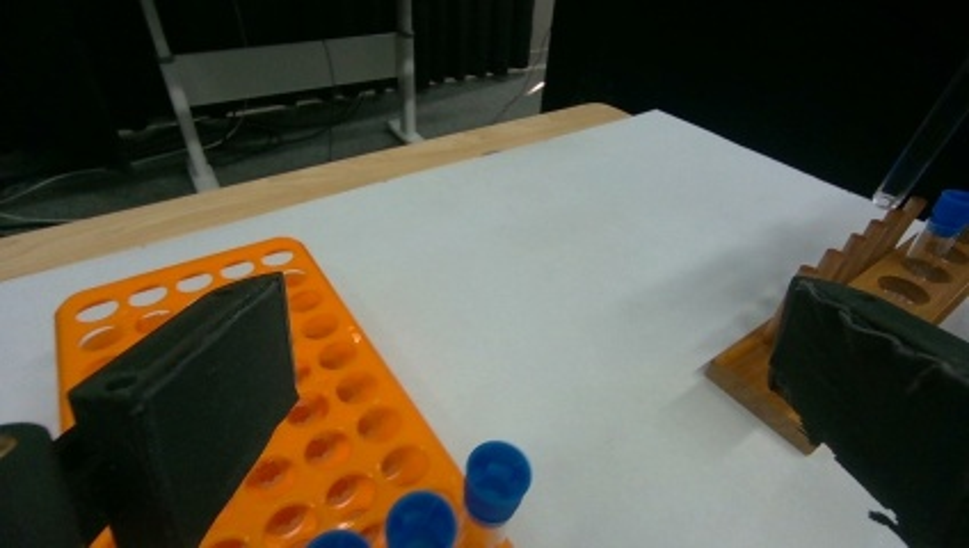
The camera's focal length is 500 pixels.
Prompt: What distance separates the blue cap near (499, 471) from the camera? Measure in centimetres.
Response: about 12 centimetres

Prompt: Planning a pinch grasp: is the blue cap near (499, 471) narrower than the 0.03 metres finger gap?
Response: yep

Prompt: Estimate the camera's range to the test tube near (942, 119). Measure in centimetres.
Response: about 24 centimetres

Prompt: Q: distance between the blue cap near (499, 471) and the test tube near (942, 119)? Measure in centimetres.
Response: about 28 centimetres

